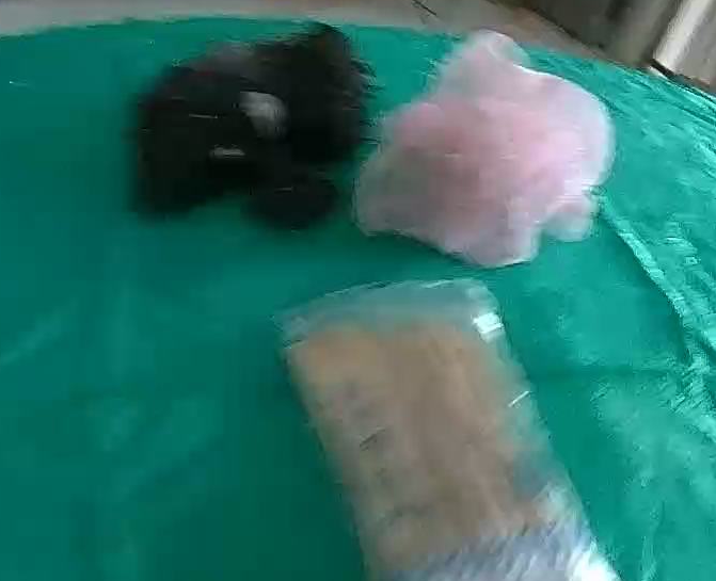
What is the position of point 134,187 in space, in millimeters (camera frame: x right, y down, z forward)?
(-97, -50, 277)

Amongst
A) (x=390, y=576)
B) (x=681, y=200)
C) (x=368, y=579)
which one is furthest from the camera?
(x=681, y=200)

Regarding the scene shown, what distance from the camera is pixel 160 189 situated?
0.26 meters

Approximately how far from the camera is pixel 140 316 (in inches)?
8.73

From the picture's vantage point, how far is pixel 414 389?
18.9cm

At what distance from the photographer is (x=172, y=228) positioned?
0.26 metres

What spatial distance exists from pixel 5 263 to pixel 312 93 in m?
0.14

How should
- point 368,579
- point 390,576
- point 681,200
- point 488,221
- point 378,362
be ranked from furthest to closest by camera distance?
point 681,200 → point 488,221 → point 378,362 → point 368,579 → point 390,576

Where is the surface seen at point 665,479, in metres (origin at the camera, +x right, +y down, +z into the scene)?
(0.108, 0.062, 0.206)

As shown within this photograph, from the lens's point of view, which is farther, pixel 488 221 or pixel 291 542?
pixel 488 221

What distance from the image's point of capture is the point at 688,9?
202.5 cm

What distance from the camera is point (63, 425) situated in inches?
7.26

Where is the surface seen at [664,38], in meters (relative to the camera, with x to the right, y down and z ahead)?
(1.064, -1.013, 2.152)

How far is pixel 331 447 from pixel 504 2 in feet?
8.84

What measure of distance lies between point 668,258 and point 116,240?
260 mm

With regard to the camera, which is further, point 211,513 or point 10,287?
point 10,287

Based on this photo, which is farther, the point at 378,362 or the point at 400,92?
the point at 400,92

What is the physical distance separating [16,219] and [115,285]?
0.225 feet

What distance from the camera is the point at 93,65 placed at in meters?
0.37

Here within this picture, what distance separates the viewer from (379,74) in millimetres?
402

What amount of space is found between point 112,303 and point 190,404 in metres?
0.06

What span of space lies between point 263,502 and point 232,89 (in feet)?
0.60

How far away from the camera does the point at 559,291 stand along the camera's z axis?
0.891ft
